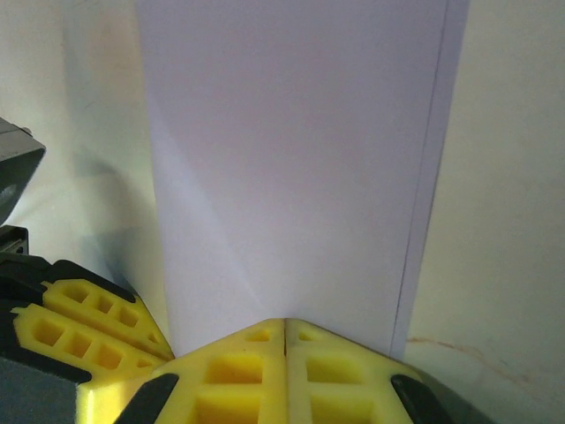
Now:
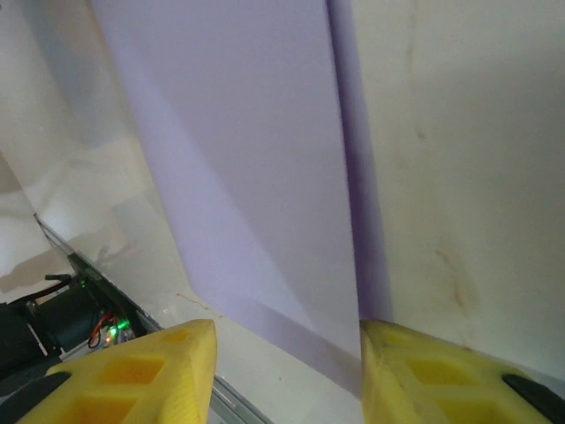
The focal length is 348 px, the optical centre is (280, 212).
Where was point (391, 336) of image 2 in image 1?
on the gripper
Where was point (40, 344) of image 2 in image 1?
out of view
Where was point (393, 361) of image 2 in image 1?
on the gripper
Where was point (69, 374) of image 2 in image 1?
on the gripper
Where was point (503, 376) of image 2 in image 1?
on the gripper
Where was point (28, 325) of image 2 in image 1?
out of view
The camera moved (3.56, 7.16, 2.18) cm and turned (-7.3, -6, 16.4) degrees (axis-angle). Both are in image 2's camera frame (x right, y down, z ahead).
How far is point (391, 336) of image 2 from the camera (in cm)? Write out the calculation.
Match in image 1: it moves with the camera, so can't triangulate
Depth ≈ 8.1 cm
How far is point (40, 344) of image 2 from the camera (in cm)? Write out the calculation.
Match in image 1: out of view, so can't triangulate
Depth ≈ 35.1 cm
